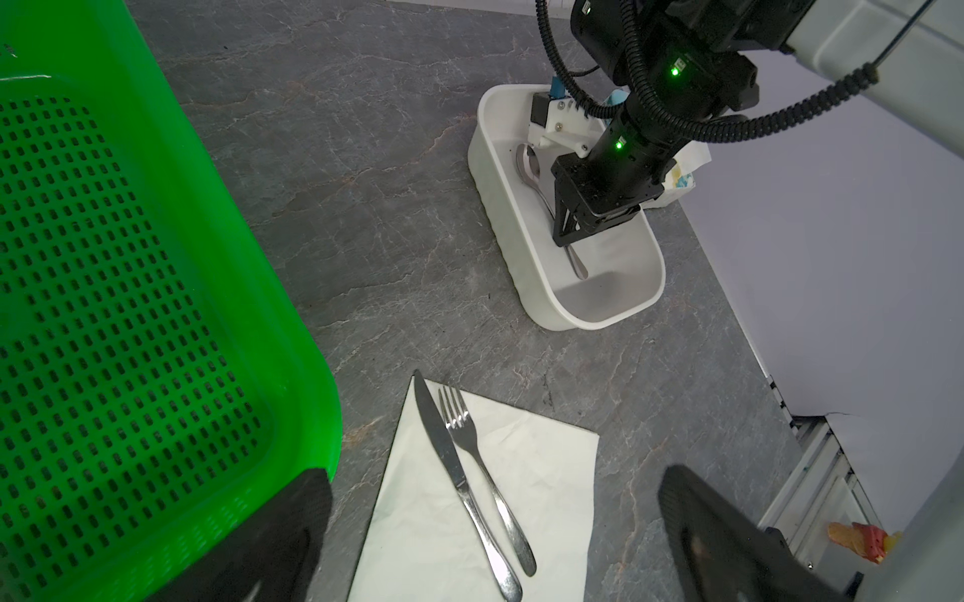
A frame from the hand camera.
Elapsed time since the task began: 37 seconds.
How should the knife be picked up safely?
It should be grasped by its handle, keeping clear of the blade.
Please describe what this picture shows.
A black robotic gripper reaches into a white bin holding a spoon, while a knife and fork lie on a white napkin beside a green perforated basket on a grey marbled surface.
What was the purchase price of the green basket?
The photo cannot show its price.
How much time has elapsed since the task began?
37 seconds.
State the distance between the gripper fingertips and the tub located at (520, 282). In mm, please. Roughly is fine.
252 millimetres.
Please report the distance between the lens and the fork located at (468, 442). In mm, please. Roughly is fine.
291 millimetres.
